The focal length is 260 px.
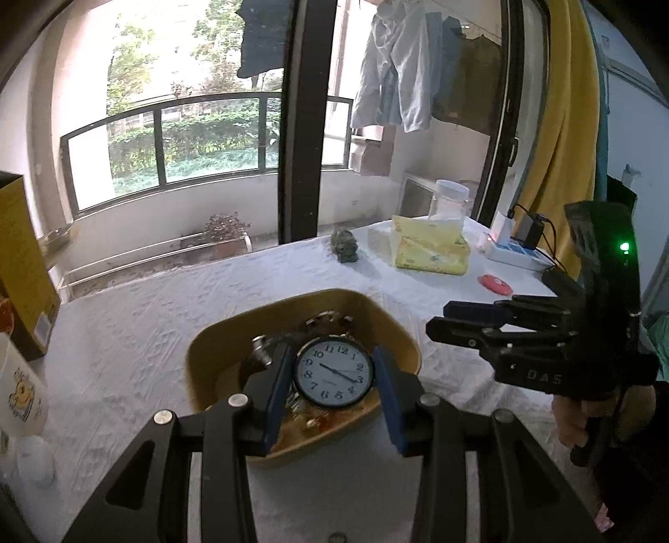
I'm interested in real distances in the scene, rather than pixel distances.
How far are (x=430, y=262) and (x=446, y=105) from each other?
1319 mm

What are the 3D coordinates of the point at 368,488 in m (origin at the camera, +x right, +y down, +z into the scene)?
(0.027, 0.148, 0.143)

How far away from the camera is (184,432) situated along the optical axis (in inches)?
2.50

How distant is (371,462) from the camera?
0.529 ft

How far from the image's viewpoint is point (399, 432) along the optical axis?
7.2 cm

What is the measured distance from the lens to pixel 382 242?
43.8 cm

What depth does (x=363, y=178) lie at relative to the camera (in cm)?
208.4

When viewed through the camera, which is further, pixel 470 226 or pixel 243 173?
pixel 243 173

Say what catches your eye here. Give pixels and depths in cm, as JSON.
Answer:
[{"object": "tan bowl", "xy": [225, 346], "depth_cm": 20.1}, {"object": "round pocket watch", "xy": [333, 372], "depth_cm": 11.5}]

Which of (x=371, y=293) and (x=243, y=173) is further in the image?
(x=243, y=173)

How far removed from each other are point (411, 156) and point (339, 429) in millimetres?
2467

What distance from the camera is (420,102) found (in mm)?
937

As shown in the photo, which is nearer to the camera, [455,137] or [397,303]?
[397,303]

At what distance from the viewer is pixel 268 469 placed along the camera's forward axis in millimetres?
150

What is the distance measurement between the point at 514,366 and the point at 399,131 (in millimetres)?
2338

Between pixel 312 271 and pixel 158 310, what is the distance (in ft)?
0.705

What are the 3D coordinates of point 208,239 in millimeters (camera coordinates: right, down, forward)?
(-806, -303, 1538)

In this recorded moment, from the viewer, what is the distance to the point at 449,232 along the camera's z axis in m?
0.357
